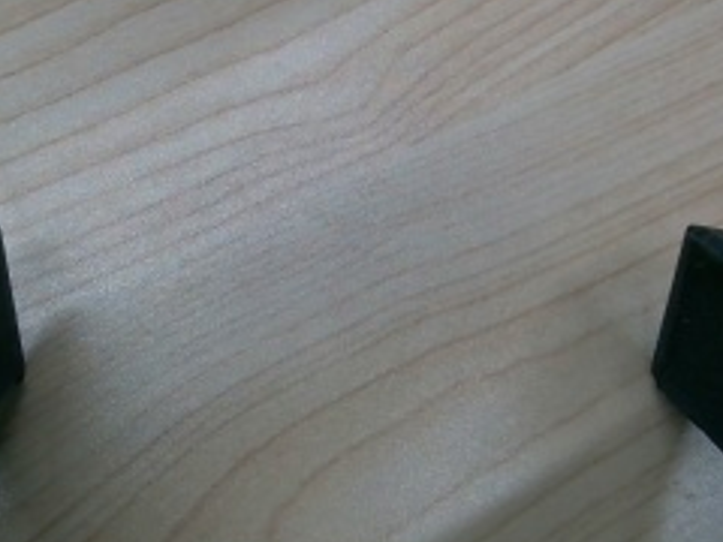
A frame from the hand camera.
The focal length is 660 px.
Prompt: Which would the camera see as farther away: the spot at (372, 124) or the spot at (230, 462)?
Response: spot at (372, 124)

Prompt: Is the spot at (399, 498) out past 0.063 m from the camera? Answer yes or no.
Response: yes

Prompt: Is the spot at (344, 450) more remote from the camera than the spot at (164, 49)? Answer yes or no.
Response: no

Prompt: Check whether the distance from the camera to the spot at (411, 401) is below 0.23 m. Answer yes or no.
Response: yes

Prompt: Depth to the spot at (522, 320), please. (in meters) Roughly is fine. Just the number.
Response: 0.10

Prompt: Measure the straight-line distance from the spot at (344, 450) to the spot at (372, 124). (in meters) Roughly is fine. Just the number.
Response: 0.05

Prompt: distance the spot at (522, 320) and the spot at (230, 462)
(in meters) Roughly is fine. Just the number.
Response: 0.05

